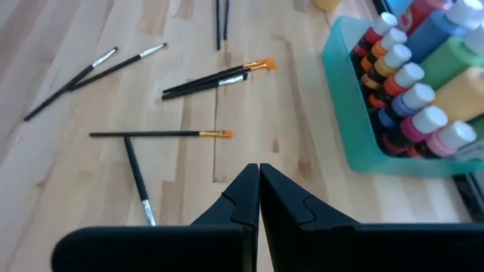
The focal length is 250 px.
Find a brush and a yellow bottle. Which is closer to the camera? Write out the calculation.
Brush: at (240, 78), depth ≈ 37.2 cm
Yellow bottle: at (459, 97), depth ≈ 27.2 cm
Compare the depths: 27.2 < 37.2
Closer to the camera: yellow bottle
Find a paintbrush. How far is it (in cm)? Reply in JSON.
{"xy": [268, 63], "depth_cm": 39.9}
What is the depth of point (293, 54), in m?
0.426
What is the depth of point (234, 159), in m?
0.307
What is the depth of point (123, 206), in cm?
25.7
